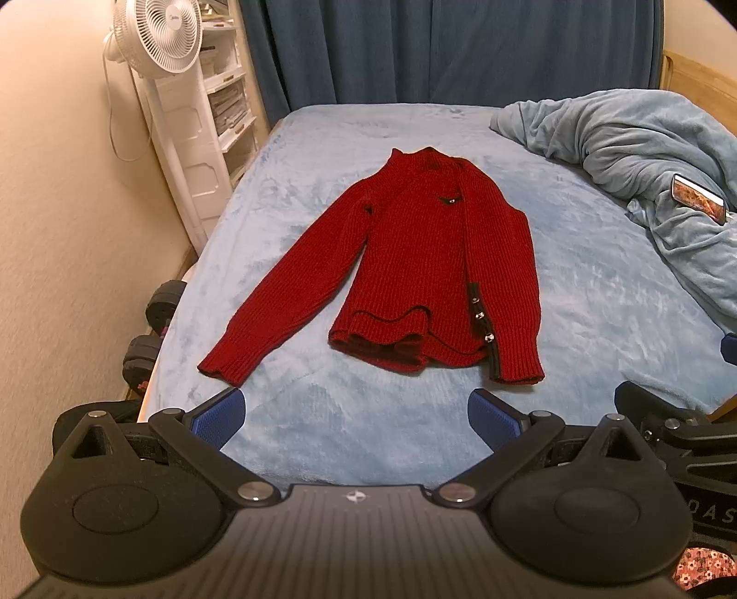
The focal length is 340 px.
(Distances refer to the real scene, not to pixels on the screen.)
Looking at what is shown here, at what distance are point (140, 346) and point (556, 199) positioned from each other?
1139 mm

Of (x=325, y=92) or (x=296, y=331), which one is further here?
(x=325, y=92)

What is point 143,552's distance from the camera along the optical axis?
3.6cm

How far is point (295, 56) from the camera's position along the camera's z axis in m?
1.14

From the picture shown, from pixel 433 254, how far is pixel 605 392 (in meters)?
0.33

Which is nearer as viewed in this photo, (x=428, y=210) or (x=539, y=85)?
(x=428, y=210)

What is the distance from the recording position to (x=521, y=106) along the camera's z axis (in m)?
0.94

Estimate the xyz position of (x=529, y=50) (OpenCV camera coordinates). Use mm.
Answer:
(743, -1130, 1042)

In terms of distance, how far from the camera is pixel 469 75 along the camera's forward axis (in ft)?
3.90

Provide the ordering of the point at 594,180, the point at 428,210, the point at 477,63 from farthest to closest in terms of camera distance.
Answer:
the point at 477,63 > the point at 594,180 > the point at 428,210

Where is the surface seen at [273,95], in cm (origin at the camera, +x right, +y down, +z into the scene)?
(-38.3, -94.4, 127.6)

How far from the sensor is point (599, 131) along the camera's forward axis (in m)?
0.65

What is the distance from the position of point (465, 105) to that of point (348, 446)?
1.47 metres

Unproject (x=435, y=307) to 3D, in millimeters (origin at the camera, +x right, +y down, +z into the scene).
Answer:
(98, -1, 433)

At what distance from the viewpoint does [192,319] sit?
1.611 feet

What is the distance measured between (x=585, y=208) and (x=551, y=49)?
3.355ft

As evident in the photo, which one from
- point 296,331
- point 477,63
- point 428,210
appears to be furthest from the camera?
point 477,63

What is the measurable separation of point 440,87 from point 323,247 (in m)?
1.19

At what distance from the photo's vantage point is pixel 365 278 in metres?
0.47

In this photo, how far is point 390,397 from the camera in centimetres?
38.5

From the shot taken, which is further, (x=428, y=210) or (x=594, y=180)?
(x=594, y=180)

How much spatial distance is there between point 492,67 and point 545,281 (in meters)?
1.22

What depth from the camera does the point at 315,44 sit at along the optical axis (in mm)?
1100
